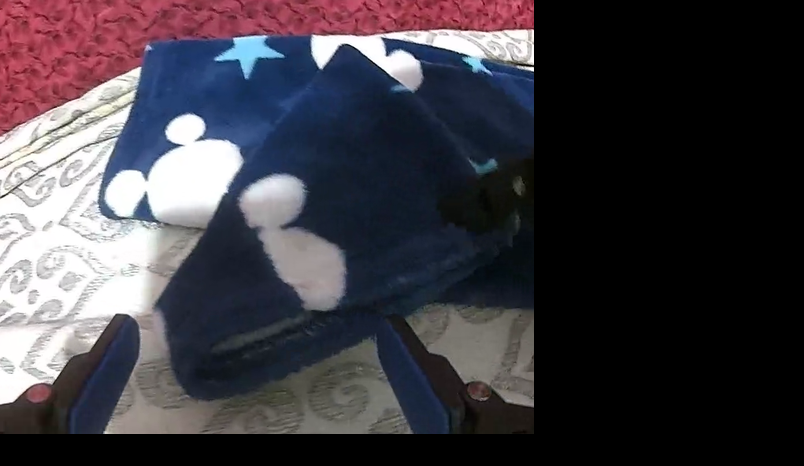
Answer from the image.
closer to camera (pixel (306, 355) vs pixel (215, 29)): pixel (306, 355)
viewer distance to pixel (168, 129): 24.1 centimeters
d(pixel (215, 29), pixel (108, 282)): 21.8 centimeters
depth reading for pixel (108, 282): 17.9 centimeters
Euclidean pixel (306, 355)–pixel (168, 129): 18.1 centimeters
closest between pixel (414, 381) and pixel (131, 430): pixel (414, 381)
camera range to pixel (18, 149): 26.7 centimeters
